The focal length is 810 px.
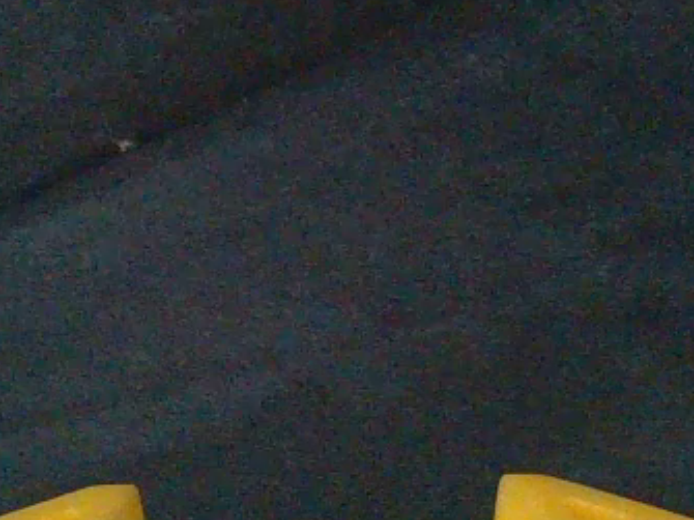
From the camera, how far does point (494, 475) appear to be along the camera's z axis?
150mm

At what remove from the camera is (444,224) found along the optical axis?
0.14 meters

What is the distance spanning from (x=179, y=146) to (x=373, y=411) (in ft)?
0.20

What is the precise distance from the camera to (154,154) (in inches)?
5.62

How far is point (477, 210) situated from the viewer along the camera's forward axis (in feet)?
0.44

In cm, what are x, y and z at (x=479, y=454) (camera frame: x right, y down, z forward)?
(2.4, 3.5, 15.0)

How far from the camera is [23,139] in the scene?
0.486 ft

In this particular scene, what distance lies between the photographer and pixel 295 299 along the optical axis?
0.15 m

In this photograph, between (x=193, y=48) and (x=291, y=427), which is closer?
(x=193, y=48)

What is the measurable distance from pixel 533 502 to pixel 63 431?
0.12 metres

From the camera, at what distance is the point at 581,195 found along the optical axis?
12.8cm

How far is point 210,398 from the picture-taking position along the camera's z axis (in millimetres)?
159

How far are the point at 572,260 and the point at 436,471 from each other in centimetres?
4.8

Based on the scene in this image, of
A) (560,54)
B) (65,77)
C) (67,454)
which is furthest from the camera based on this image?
(67,454)

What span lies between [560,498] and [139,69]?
97mm

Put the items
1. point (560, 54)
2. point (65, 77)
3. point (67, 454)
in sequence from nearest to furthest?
point (560, 54) < point (65, 77) < point (67, 454)

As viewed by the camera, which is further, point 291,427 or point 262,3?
point 291,427

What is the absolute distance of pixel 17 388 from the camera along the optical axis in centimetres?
16.9

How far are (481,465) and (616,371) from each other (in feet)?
0.10

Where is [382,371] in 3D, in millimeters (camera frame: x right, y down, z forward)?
(6, 20, 148)

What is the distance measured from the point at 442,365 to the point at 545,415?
0.065ft

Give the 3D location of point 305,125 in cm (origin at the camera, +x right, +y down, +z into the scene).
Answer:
(-0.7, -2.3, 13.5)
